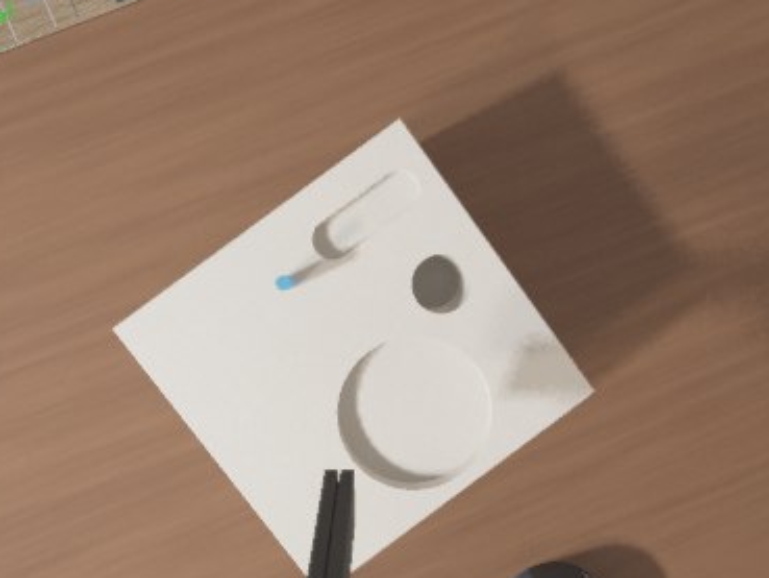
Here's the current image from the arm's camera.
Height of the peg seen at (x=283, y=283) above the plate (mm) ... 19 mm
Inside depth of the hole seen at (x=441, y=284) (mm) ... 29 mm
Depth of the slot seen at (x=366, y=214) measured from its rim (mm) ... 5 mm
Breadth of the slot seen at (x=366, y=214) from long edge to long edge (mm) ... 14 mm
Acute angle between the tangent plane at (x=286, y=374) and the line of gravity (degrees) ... 90 degrees
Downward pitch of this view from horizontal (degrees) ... 87 degrees
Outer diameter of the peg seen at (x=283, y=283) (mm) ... 5 mm
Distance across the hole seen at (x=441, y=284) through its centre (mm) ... 20 mm
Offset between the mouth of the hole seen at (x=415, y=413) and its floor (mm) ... 7 mm
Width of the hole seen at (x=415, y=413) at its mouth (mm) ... 54 mm
